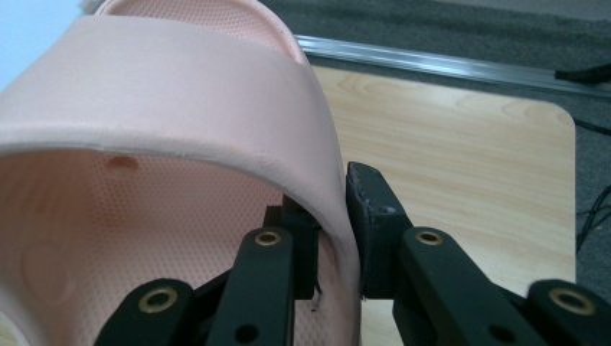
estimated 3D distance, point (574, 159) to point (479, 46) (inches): 42.3
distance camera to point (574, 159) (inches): 10.7
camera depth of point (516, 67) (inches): 42.9
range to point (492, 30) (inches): 46.4
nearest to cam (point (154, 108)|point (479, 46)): point (154, 108)
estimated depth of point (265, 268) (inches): 2.6
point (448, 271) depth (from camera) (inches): 2.5
